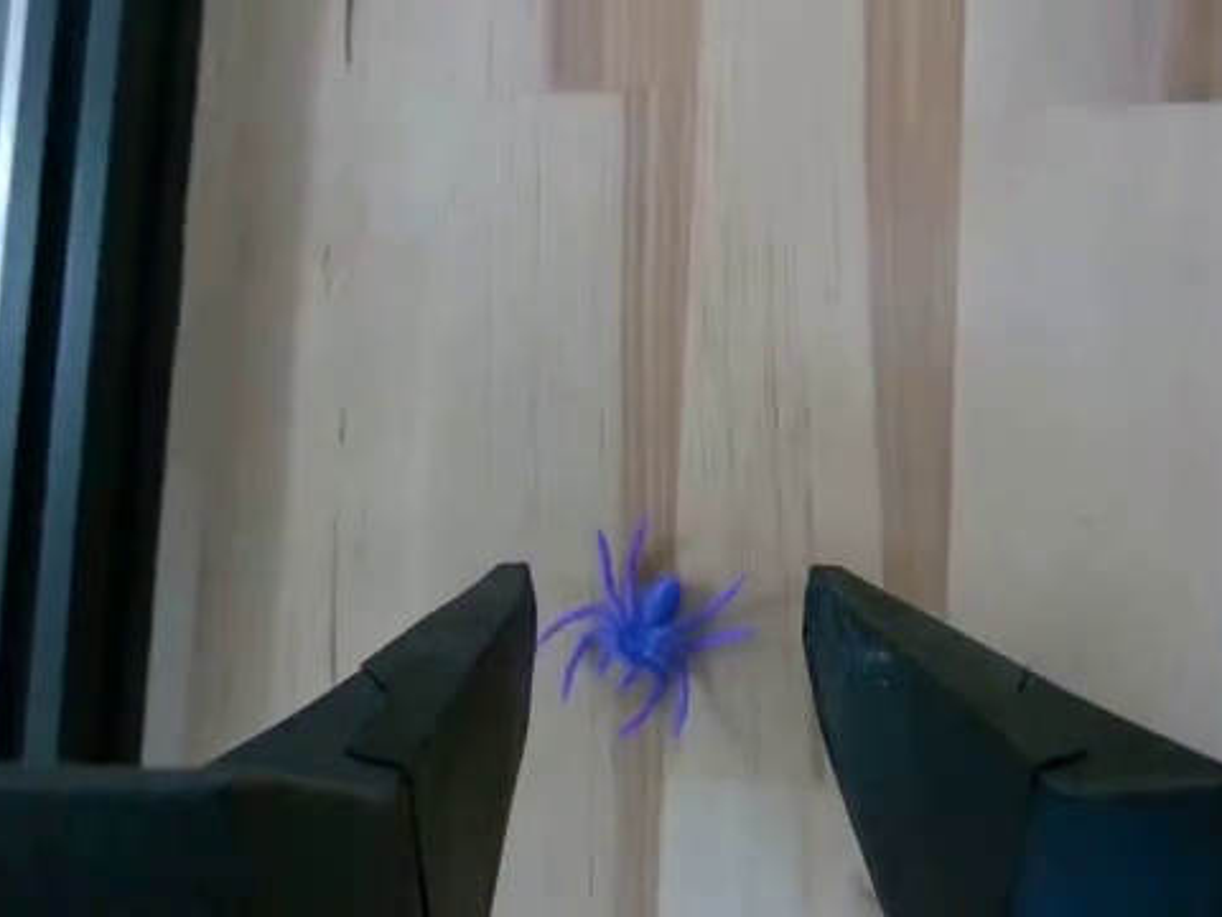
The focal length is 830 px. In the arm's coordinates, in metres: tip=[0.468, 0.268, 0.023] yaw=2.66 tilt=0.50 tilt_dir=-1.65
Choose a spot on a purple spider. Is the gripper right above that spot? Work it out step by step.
Purple spider: pixel (640, 632)
Going straight down, the gripper lands at: (698, 598)
Offset right in the image ~ -0.010 m
Offset up in the image ~ -0.005 m
Image right, in the arm's axes = (cos(yaw), sin(yaw)) = (cos(2.66), sin(2.66)) = (-0.886, 0.463)
Image up, in the arm's axes = (-sin(yaw), cos(yaw)) = (-0.463, -0.886)
Move = offset right * image right + offset up * image up = -0.010 * (-0.886, 0.463) + (-0.005) * (-0.463, -0.886) = (0.011, 0.000) m
New position = tip + move = (0.468, 0.268) + (0.011, 0.000) = (0.479, 0.268) m
Length of the move = sqrt(0.011**2 + 0.000**2) = 0.011 m
Lined up (within 0.02 m)? 0.011 < 0.02, so yes
